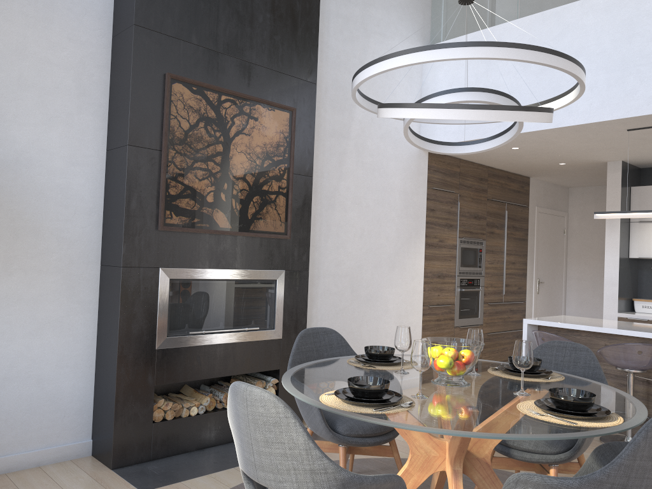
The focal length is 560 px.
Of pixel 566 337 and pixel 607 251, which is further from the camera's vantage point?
pixel 607 251

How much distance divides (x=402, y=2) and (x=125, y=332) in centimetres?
420

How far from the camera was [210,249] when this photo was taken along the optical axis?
12.4ft

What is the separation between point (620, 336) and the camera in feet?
14.9

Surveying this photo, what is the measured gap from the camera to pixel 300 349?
3206 millimetres

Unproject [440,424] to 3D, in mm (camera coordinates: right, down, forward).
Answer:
(377, 590, 1853)

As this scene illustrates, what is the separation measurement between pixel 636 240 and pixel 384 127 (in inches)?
124

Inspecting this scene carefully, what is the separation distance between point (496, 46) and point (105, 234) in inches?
103

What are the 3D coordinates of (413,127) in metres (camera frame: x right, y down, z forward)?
(0.90, -1.20, 5.80)

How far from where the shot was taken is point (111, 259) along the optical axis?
137 inches

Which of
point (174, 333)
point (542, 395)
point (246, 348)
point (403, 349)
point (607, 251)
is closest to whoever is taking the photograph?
point (542, 395)

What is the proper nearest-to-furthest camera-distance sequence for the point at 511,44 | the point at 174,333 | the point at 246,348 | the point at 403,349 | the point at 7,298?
1. the point at 511,44
2. the point at 403,349
3. the point at 7,298
4. the point at 174,333
5. the point at 246,348

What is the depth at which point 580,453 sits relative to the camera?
106 inches

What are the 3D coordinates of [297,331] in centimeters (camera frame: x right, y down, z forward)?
(-22, 67, 432)

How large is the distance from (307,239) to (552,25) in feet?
9.33

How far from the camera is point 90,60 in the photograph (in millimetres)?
3553

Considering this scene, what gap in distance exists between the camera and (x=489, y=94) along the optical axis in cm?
229

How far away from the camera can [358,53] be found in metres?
5.22

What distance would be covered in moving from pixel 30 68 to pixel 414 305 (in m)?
4.01

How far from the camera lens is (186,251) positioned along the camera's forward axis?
367cm

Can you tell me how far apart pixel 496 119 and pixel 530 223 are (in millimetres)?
5737

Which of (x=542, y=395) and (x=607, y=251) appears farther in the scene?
(x=607, y=251)

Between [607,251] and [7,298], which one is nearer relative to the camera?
[7,298]
